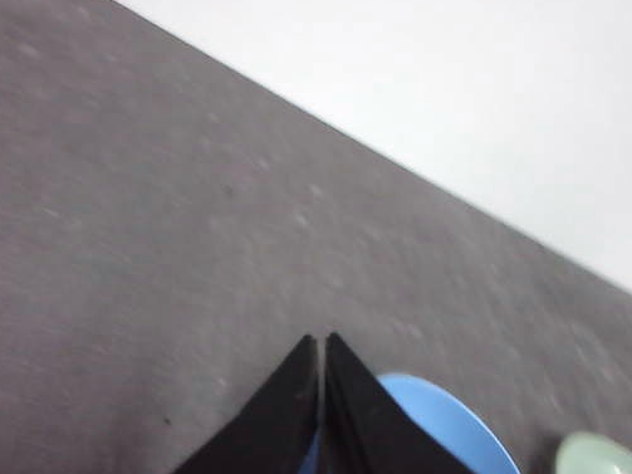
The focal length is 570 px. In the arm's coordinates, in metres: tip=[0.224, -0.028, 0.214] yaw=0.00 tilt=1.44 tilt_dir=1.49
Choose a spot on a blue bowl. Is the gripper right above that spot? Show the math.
Blue bowl: pixel (436, 411)
Going straight down, the gripper lands: below the image
Gap right in the image ≈ 0.172 m
Gap up in the image ≈ 0.172 m
Image right, in the arm's axes = (cos(yaw), sin(yaw)) = (cos(0.00), sin(0.00)) = (1.000, 0.000)
Image up, in the arm's axes = (-sin(yaw), cos(yaw)) = (0.000, 1.000)
Move = gap right · image right + gap up · image up = 0.172 · (1.000, 0.000) + 0.172 · (0.000, 1.000) = (0.172, 0.172) m
Goal = tip + move = (0.224, -0.028) + (0.172, 0.172) = (0.396, 0.144) m
Length of the move = √(0.172² + 0.172²) = 0.243 m
Lined up (within 0.02 m)? 0.243 ≥ 0.02, so no
